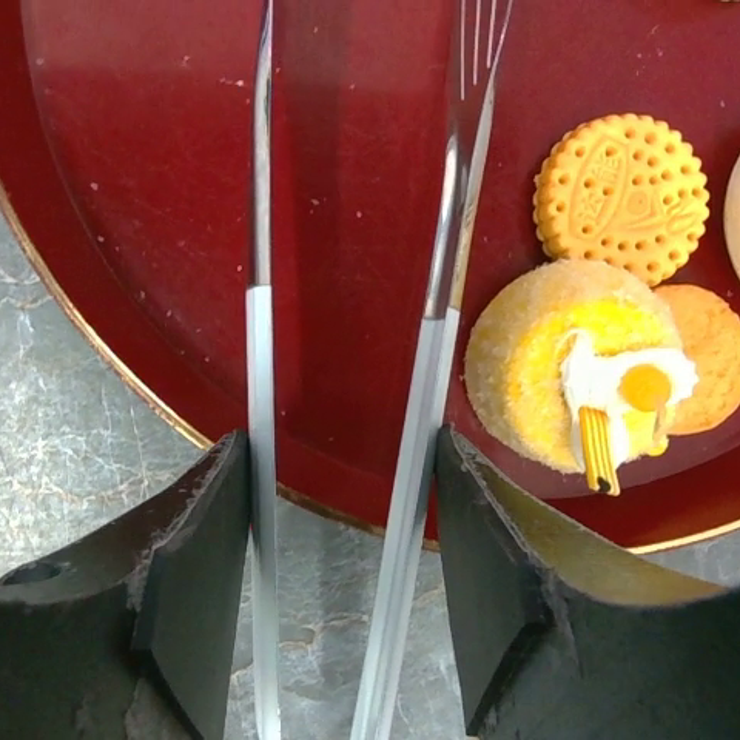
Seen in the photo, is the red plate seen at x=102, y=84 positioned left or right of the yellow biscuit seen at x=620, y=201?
left
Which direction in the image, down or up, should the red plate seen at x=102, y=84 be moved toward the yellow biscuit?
down
